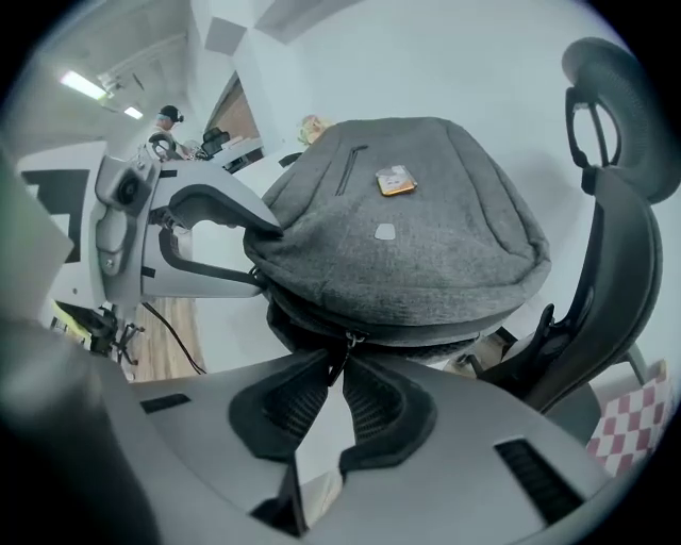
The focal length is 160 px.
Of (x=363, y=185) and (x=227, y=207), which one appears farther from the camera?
(x=363, y=185)

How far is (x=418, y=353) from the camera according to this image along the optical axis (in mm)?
100

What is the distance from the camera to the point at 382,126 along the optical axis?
0.788ft

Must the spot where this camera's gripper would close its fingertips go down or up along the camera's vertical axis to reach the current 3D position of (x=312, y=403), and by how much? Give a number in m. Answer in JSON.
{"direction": "down", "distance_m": 0.031}

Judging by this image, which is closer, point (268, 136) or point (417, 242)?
point (417, 242)

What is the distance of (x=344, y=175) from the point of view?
20.8cm

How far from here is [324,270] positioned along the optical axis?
0.417 ft

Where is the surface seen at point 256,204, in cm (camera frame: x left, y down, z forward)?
(7.0, -5.5, 12.1)

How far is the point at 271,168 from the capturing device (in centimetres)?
42.4

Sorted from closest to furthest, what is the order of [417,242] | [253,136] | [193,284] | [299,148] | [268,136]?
1. [193,284]
2. [417,242]
3. [299,148]
4. [268,136]
5. [253,136]

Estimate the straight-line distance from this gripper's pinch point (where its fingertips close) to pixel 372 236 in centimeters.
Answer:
9.7

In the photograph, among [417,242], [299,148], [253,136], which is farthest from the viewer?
[253,136]

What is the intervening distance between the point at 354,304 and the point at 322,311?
0.074 ft

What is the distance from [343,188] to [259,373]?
0.662ft

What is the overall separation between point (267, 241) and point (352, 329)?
0.331 ft

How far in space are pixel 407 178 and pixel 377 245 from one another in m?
0.111

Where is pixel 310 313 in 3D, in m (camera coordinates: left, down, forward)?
(0.021, 0.031, 0.111)

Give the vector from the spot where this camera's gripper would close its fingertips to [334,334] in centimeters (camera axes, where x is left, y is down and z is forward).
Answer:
(-0.3, -1.0, -0.4)

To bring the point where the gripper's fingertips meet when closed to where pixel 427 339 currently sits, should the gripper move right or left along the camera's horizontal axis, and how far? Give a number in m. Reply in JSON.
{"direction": "right", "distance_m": 0.066}

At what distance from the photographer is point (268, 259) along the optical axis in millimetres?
133

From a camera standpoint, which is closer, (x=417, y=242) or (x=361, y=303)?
(x=361, y=303)

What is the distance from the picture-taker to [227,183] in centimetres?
10.2

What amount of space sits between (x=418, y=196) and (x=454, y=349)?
0.516 feet

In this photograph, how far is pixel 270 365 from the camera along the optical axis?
7.1 cm

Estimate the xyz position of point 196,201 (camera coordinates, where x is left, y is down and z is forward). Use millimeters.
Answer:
(110, -53, 93)

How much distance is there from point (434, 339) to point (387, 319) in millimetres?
37

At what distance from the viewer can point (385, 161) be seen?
20.7 cm
